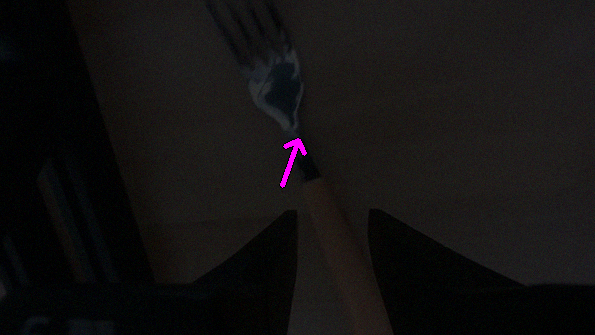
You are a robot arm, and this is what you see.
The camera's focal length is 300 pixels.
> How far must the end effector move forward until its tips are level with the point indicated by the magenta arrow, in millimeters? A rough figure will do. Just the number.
27
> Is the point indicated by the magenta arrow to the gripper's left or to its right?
left
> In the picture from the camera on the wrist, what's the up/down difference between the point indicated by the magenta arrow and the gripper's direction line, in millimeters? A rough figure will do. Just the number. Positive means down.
-24
